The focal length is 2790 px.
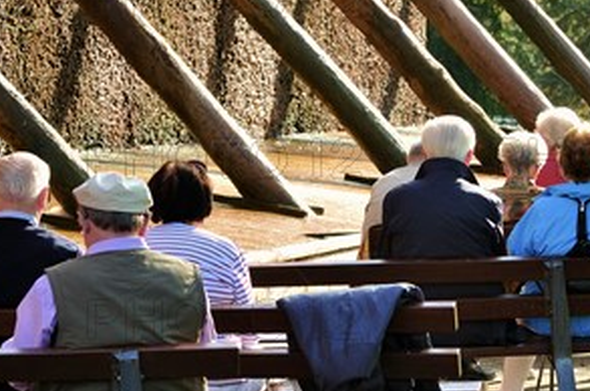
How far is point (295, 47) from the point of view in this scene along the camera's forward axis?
19.1m

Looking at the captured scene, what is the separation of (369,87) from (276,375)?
17.0m

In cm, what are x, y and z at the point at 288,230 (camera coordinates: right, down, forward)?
(-4, 21, 1625)

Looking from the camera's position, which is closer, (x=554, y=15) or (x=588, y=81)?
(x=588, y=81)

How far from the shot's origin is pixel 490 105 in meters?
54.4

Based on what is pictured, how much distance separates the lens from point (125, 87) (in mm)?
19766

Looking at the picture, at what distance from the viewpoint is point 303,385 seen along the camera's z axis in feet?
30.6

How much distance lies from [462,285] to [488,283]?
119 mm

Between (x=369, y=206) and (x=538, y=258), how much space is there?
77.4 inches

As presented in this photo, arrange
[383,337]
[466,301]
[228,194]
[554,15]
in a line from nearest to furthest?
[383,337]
[466,301]
[228,194]
[554,15]

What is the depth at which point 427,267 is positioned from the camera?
36.9 ft

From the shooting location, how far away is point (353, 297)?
901 centimetres

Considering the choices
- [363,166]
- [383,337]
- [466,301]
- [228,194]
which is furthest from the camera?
[363,166]

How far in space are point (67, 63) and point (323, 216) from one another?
7.82 feet

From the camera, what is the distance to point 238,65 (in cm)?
2216

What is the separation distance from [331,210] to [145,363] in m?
10.1

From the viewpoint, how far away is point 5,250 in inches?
370

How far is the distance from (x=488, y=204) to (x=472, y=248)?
0.67 ft

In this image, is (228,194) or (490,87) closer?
(228,194)

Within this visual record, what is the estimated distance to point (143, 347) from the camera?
8.13m

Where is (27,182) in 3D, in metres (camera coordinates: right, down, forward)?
(-0.89, -0.04, 9.24)

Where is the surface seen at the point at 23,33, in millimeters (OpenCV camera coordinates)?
(-1760, -1050, 18078)

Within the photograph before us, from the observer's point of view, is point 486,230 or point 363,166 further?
point 363,166
